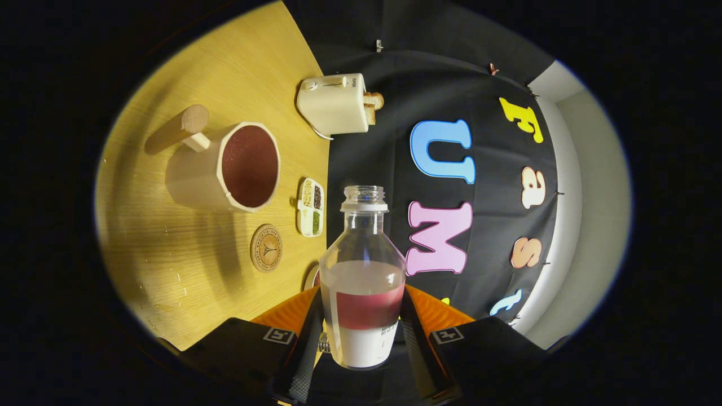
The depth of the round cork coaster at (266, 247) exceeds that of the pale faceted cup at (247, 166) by 12.9 centimeters.
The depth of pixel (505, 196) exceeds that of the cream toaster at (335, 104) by 37.6 centimeters.
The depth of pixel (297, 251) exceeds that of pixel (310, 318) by 27.6 centimeters.
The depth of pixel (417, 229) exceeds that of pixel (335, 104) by 40.4 centimeters.
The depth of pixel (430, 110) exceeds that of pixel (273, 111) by 44.1 centimeters.
